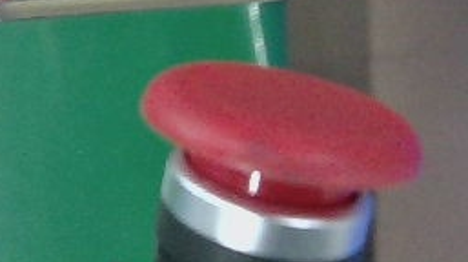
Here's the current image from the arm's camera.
**Tell me the actual length of the red-capped button @ (297,142).**
4 centimetres.

**What's the z-distance of the red-capped button @ (297,142) from the camera?**
12 centimetres.

